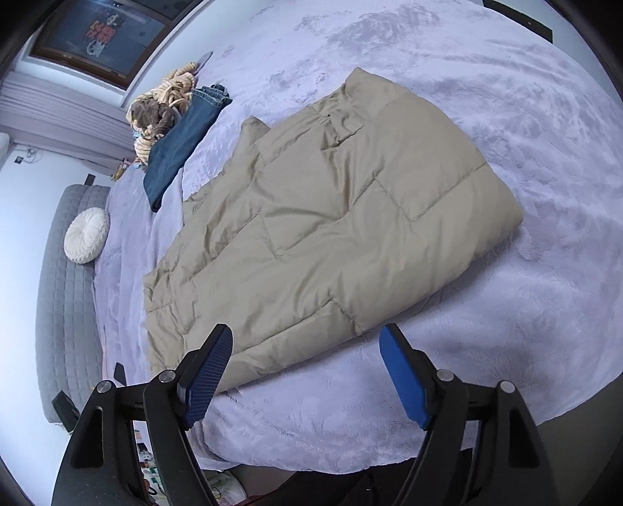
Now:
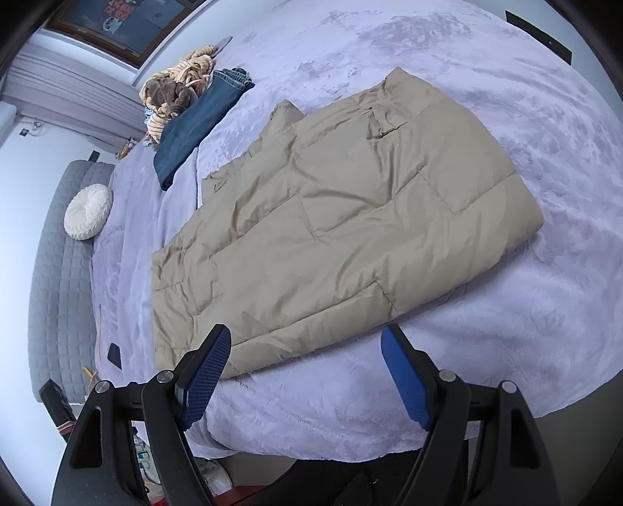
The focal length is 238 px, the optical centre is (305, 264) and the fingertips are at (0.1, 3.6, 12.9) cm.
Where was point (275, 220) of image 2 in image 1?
[242, 240]
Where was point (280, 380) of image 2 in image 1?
[263, 394]
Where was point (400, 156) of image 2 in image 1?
[356, 163]
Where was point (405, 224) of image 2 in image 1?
[362, 236]
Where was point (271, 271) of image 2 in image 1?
[239, 292]
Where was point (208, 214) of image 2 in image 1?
[187, 236]
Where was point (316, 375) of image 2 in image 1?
[295, 389]
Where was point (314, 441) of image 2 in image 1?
[297, 453]
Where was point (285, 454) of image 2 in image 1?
[274, 465]
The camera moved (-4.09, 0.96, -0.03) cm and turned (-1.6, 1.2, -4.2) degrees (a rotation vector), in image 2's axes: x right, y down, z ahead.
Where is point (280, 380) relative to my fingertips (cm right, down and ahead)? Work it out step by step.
In image 1: (263, 394)
Lens distortion: too large to triangulate
Depth by eye ≈ 28.4 cm
Right of the camera ≈ -3.3 cm
Down from the camera ≈ 15.1 cm
From the fingertips = (right, down, depth) - fingertips = (-3.3, 15.1, 28.4) - (0.1, 3.6, 12.9) = (-3.4, 11.5, 15.5) cm
Would closing now pinch that exact spot? no
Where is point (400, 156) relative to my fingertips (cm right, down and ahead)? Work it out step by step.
In image 1: (356, 163)
Lens distortion: too large to triangulate
Depth by eye ≈ 18.8 cm
Right of the camera ≈ 8.7 cm
Down from the camera ≈ -9.9 cm
From the fingertips = (right, down, depth) - fingertips = (8.7, -9.9, 18.8) - (0.1, 3.6, 12.9) = (8.6, -13.5, 5.9) cm
Would closing now pinch that exact spot? no
